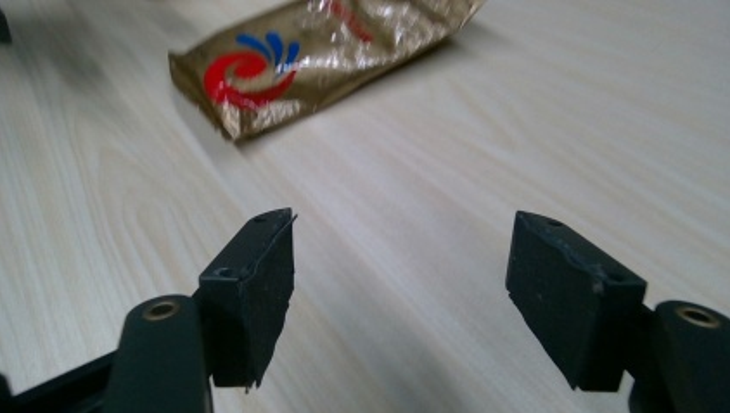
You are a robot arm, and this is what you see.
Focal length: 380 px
- Measure the straight-line distance from the spot at (x=303, y=304) to the packet located at (x=310, y=59).
- 13.9 centimetres.
- I want to know how far the spot at (x=435, y=50) is from the spot at (x=324, y=232).
- 15.9 centimetres.
- How far from the camera would you say the spot at (x=435, y=50) is?
- 25.5 centimetres.
- Estimate depth: the packet located at (x=310, y=59).
- 21.5 centimetres.
- i need the depth for the spot at (x=464, y=239)
- 16.9 centimetres.
